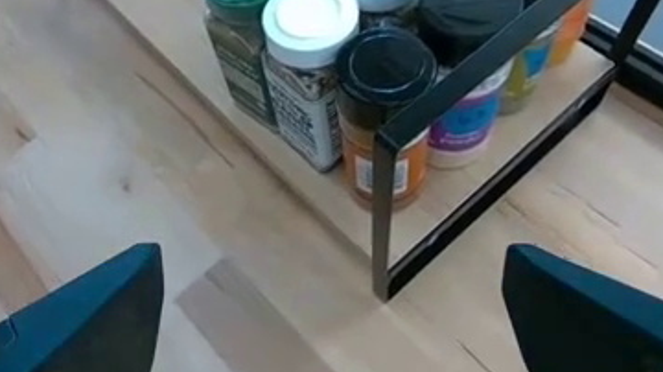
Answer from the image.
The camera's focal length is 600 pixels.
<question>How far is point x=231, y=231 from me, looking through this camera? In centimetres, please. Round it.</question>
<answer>39 cm</answer>
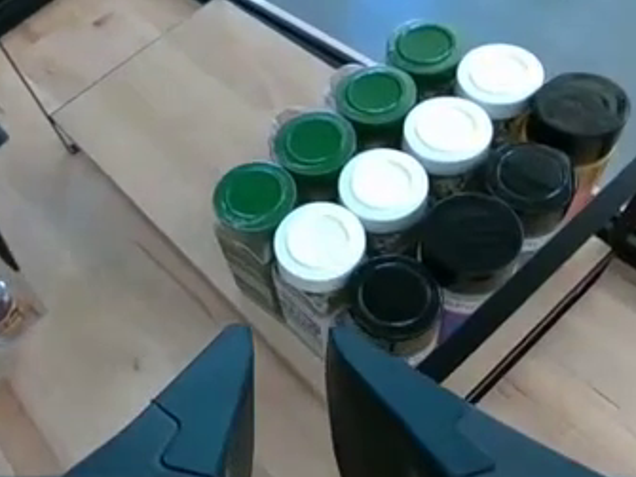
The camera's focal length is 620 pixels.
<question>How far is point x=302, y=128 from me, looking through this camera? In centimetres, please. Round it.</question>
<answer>34 cm</answer>
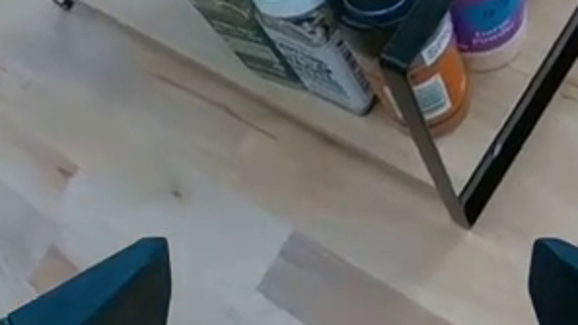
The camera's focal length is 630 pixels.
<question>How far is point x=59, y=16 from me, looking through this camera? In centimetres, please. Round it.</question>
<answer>55 cm</answer>
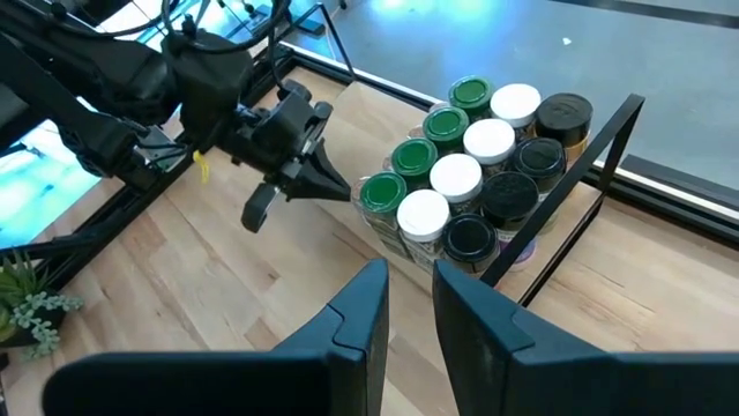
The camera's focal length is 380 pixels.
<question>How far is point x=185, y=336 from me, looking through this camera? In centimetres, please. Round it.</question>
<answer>51 cm</answer>
